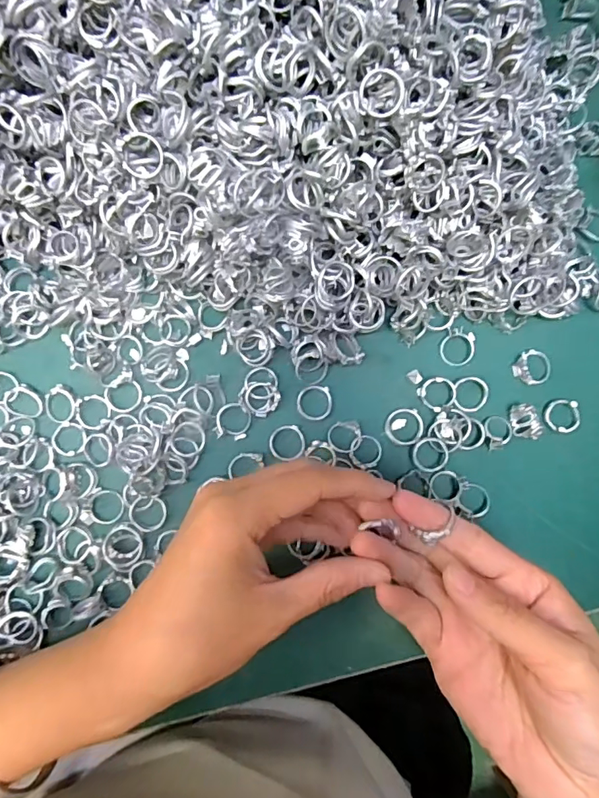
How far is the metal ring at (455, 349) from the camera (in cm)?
30.7
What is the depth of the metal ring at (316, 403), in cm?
30.3
